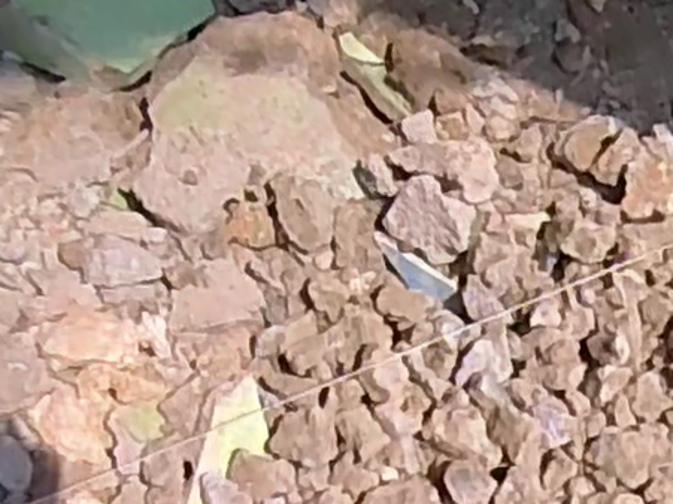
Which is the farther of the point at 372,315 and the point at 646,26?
the point at 646,26

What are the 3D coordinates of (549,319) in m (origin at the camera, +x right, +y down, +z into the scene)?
(0.134, 0.043, 0.623)

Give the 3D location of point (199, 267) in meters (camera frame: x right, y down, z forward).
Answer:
(-0.091, 0.011, 0.692)

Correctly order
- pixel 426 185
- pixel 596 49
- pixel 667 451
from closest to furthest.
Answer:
pixel 667 451 < pixel 426 185 < pixel 596 49

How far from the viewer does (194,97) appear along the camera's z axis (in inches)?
28.61

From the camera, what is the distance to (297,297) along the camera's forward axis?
68.4cm

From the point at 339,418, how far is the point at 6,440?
19.8cm

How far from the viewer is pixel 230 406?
610 millimetres

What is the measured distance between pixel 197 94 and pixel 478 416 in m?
0.304

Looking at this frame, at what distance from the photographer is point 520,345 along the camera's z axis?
2.066 feet

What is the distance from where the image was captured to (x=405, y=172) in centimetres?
68.5

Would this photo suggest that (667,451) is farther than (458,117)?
No

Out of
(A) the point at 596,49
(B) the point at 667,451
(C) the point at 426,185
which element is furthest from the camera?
(A) the point at 596,49

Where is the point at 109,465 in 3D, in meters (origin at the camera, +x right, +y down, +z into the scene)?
(-0.134, 0.128, 0.607)

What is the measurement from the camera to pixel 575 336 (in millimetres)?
620

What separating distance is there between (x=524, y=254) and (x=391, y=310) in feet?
0.331

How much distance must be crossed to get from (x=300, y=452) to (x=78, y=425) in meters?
0.131

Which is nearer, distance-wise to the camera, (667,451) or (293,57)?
(667,451)

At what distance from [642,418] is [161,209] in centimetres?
34.5

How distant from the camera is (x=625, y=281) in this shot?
63.6cm

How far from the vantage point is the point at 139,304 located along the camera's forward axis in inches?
26.51

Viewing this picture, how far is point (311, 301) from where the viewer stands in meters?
0.657

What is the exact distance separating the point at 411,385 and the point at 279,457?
3.59 inches
